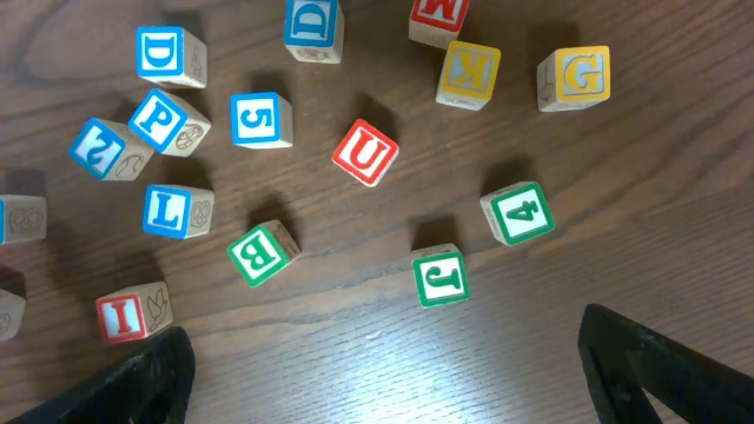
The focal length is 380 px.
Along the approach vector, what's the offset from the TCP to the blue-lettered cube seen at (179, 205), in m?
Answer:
0.144m along the approach axis.
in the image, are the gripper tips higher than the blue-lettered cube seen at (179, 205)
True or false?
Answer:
False.
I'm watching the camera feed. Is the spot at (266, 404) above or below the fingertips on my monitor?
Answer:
In the image, the spot at (266, 404) is below the fingertips.
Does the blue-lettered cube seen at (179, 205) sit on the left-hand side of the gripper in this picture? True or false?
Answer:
True.
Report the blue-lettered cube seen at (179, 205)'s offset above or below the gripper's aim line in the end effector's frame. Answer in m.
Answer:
The gripper should go 0.025m down.
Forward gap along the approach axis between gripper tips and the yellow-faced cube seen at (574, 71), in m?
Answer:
Something like 0.159m.
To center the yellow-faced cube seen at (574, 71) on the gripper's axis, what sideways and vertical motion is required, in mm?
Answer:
The gripper should go 114mm right and 53mm up.
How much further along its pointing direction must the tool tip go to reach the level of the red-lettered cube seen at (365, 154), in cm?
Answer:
14.9cm.
